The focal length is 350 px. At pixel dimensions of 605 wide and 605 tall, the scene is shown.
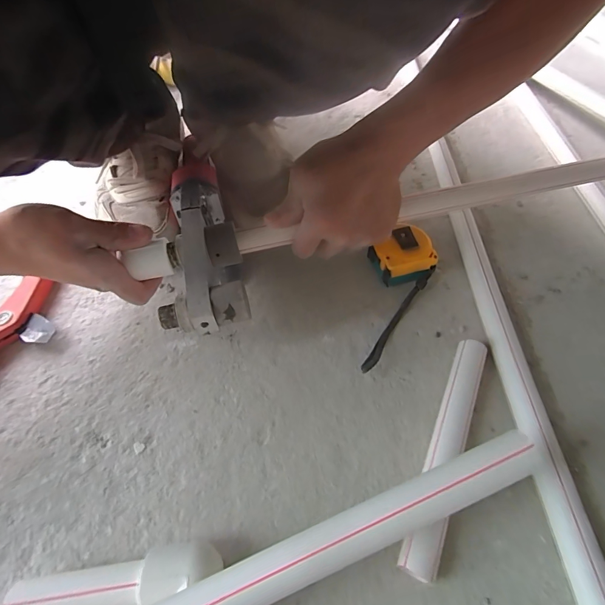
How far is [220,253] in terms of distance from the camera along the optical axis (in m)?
0.333

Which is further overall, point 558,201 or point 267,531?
point 558,201

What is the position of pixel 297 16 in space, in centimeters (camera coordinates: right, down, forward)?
(-0.2, -10.7, 13.3)

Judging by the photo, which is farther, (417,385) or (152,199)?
(152,199)

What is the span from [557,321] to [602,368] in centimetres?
5.8

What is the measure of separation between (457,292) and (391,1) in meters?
0.328

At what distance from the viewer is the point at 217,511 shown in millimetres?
277

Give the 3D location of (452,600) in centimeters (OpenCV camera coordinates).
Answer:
(10.3, 20.5, 24.3)

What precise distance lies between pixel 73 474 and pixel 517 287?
47.7 cm

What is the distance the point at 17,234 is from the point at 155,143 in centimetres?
19.6

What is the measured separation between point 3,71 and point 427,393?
0.365 metres

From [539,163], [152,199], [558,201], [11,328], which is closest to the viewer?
[11,328]

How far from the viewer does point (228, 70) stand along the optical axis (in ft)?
0.738

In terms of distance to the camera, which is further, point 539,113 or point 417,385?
point 539,113

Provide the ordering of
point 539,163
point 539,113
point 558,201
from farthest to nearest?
1. point 539,113
2. point 539,163
3. point 558,201

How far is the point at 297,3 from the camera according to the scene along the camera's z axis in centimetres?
12.8

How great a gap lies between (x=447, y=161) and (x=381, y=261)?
0.229 metres

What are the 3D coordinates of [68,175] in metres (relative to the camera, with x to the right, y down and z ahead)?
(-0.395, -0.214, 0.597)

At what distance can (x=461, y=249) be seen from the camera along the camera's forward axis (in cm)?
41.5

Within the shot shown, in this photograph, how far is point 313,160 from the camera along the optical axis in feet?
1.014

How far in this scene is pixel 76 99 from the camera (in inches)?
9.00

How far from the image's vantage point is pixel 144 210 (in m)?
0.411

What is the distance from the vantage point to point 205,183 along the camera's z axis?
383 mm
